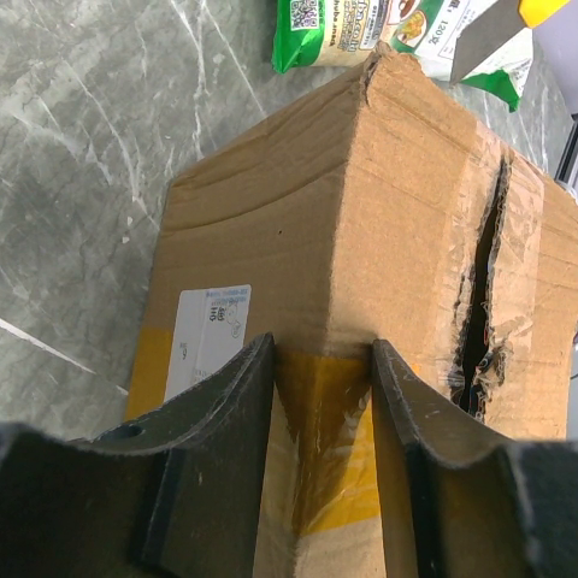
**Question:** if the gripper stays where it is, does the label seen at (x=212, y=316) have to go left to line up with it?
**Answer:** No.

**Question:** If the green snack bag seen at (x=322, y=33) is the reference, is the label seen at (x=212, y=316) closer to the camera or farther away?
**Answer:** Closer.

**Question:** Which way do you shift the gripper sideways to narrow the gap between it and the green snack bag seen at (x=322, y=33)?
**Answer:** Left.

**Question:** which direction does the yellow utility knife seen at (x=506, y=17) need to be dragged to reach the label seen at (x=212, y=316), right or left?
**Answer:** Left.

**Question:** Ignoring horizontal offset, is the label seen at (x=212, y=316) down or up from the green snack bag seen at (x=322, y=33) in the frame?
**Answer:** Down.

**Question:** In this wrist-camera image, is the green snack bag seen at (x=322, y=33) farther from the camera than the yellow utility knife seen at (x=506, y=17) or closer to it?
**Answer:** Farther.

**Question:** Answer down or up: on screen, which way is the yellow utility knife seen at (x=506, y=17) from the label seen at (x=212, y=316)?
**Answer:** Up.

